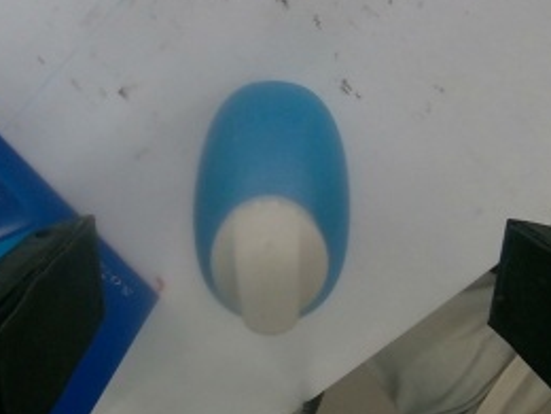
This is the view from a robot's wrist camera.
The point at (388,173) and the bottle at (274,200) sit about 0.198 meters from each other.
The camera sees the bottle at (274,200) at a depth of 0.130 meters.
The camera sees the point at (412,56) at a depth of 0.293 meters.
